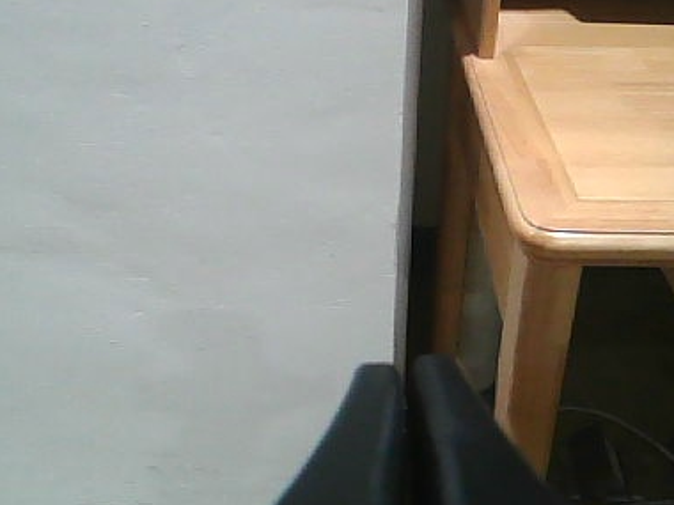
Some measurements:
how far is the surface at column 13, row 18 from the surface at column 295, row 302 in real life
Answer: Approx. 37.5 cm.
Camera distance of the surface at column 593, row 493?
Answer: Approx. 131.4 cm.
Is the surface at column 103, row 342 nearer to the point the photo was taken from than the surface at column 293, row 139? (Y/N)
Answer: N.
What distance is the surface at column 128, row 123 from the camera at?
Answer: Approx. 81.2 cm.
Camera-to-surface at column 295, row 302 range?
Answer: Approx. 91.9 cm.
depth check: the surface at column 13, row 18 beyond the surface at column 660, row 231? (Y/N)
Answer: Y.
